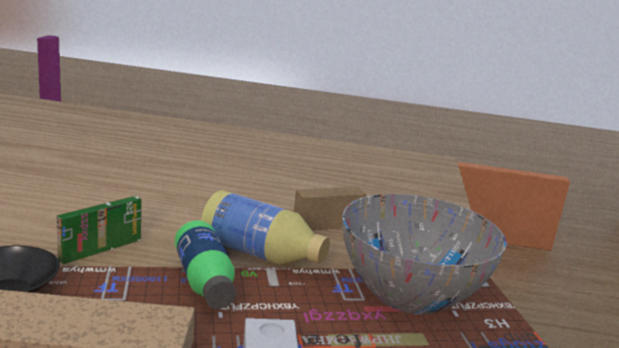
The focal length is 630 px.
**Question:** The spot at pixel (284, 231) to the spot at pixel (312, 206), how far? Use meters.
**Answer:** 0.117

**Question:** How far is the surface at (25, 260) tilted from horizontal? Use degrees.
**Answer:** 43

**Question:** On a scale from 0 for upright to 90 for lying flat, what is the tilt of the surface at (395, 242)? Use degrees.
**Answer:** 34

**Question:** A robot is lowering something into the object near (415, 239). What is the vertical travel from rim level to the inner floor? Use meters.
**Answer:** 0.077

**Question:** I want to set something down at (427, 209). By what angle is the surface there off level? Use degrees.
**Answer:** 79

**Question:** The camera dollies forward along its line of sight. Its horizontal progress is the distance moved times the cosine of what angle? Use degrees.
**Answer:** 21

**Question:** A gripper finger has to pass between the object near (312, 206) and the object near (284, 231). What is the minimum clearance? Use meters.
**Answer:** 0.052

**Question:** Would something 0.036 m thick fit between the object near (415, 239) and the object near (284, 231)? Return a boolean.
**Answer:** false

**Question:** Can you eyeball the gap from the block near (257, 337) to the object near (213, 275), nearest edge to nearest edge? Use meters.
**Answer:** 0.048

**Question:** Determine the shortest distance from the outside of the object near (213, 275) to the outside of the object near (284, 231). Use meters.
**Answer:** 0.006

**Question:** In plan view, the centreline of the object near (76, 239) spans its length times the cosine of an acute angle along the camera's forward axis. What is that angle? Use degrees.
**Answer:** 40

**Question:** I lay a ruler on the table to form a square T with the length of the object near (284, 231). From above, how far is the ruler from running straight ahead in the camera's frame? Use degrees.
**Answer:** 27

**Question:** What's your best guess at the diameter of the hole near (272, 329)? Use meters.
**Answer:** 0.022

